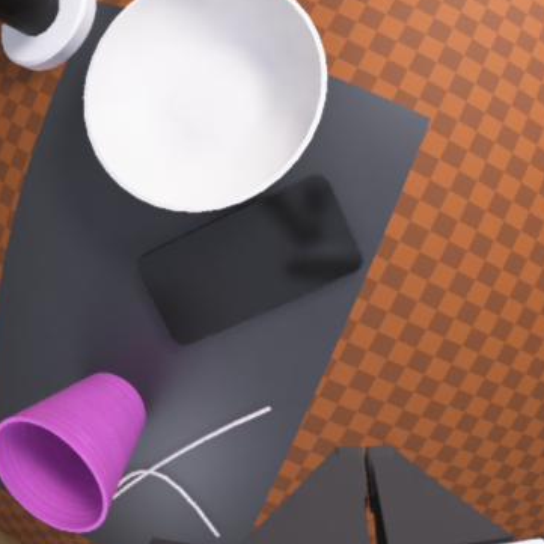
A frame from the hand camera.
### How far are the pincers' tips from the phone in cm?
18.7 cm

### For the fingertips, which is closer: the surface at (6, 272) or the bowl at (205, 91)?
The bowl

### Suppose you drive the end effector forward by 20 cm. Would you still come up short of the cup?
Nope

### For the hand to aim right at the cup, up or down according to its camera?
Down

